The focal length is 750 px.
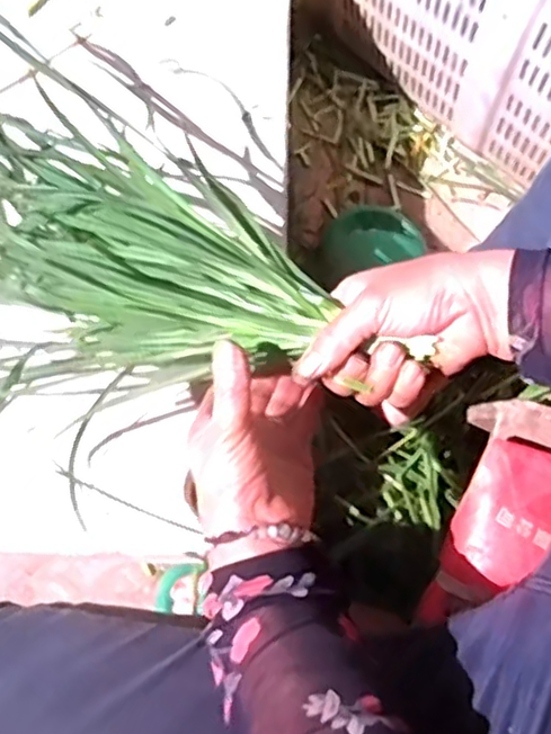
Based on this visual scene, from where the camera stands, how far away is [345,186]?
2.838ft

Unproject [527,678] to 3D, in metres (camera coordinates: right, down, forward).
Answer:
(0.126, 0.155, 0.381)

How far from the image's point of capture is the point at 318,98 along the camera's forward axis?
2.924 feet

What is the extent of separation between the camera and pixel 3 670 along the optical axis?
1.238 ft

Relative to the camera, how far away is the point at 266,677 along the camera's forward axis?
368 mm

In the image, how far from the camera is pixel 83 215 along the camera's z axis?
0.502 m

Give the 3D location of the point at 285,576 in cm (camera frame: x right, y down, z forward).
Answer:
(0.5, 10.8, 39.1)

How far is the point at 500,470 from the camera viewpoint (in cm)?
52.4

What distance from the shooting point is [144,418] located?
1.873ft

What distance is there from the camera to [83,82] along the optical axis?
0.643 meters

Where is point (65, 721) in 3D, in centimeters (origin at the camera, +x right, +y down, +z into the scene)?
(-10.1, 17.1, 37.0)

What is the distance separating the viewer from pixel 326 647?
37.0 centimetres
